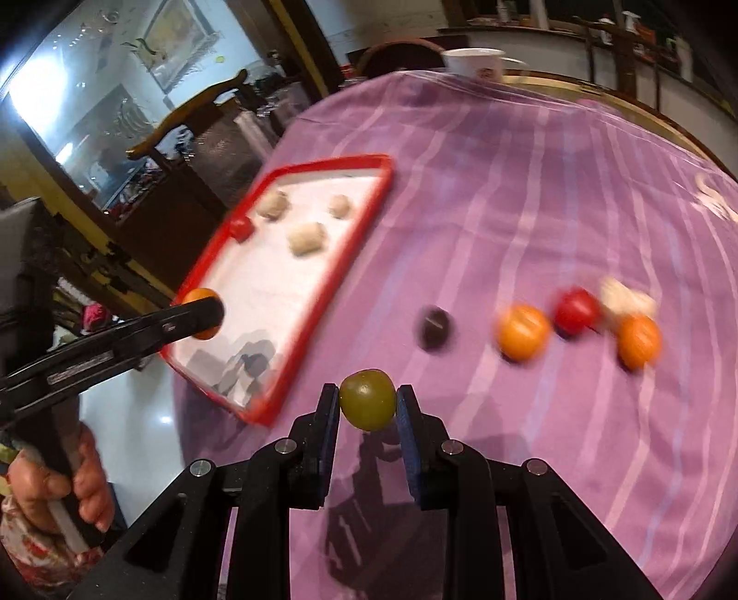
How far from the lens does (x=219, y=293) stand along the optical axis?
30.5cm

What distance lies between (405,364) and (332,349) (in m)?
0.06

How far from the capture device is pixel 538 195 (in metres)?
0.21

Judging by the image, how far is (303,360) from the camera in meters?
0.21

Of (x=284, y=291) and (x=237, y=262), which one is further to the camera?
(x=237, y=262)

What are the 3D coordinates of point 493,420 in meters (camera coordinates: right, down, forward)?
(0.078, 0.061, 0.151)

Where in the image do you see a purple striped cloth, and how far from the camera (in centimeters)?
(530, 193), 21.6 centimeters

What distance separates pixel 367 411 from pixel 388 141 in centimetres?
33.8

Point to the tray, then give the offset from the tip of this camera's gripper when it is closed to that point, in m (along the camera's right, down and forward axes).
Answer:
[365,221], offset (0.000, -0.125, 0.120)

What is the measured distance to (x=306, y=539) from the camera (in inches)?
5.74

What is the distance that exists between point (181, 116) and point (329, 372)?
77.0 cm

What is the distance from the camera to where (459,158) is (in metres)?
0.28

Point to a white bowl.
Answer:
[473, 62]

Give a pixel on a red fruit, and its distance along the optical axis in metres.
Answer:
(577,310), 0.140 metres

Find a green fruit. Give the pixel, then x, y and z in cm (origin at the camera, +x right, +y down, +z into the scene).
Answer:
(369, 399), at (0.2, 3.4, 11.6)

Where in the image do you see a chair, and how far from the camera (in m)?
[194,115], 0.509 m

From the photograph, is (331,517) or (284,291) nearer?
(331,517)

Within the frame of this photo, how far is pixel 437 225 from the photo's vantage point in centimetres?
23.4

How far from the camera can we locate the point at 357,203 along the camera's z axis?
0.964 ft

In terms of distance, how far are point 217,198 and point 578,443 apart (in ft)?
2.77

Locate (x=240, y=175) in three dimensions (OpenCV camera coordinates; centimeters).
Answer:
(-34.0, -39.2, 65.5)

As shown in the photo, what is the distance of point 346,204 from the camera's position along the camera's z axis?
0.28 metres

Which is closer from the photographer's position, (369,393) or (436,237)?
(369,393)
